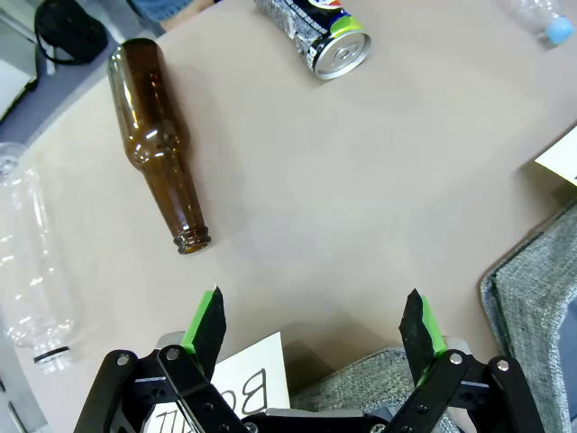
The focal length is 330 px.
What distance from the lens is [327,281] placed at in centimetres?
23.6

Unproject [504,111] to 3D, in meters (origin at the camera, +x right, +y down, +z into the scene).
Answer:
(0.182, -0.093, 0.223)

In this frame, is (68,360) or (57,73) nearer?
(68,360)

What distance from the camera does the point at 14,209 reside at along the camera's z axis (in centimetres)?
28.0

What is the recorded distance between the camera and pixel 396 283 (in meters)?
0.228

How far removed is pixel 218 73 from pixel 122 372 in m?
0.255

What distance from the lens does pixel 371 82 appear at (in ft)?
0.800

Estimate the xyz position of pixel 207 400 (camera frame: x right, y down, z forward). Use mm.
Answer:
(-22, 48, 77)

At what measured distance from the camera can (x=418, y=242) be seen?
228 millimetres

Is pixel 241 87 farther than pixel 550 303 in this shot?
Yes

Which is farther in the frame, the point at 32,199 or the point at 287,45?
the point at 32,199

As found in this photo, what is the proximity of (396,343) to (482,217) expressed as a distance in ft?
0.381

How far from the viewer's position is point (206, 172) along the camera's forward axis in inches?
10.21

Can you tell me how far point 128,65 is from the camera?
232mm

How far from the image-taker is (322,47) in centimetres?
20.9

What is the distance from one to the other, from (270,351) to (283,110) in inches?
7.25

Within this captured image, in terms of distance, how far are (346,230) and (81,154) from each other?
272 millimetres

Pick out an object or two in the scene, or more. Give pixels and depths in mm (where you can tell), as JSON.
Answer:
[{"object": "dark blue can", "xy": [315, 31], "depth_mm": 209}, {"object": "brown glass bottle", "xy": [158, 145]}]
